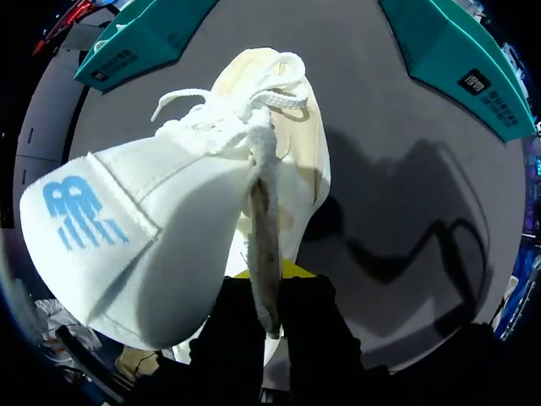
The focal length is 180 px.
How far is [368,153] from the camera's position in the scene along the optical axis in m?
0.187

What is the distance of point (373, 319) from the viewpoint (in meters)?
0.178

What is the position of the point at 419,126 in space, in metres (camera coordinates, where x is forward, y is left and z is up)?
(0.173, -0.200, 0.094)

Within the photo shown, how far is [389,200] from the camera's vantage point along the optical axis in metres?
0.182

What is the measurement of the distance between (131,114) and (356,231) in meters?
0.442

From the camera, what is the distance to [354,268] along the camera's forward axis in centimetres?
18.7

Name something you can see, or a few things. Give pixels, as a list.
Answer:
- tongue (110, 245)
- laces (245, 111)

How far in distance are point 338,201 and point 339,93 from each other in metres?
0.138

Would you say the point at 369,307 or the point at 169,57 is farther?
the point at 169,57

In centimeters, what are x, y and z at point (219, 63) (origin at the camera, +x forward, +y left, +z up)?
(22.0, 8.8, 21.1)

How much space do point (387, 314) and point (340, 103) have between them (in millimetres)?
296

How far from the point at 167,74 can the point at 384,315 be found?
539 millimetres

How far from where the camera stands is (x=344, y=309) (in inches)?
7.33

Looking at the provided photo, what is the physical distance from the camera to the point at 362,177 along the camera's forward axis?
0.188m

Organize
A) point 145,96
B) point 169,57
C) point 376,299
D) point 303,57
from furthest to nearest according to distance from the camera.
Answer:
point 145,96 > point 169,57 > point 303,57 > point 376,299

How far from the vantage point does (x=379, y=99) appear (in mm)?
183

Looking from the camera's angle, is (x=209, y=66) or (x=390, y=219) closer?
(x=390, y=219)

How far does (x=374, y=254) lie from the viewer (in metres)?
0.183
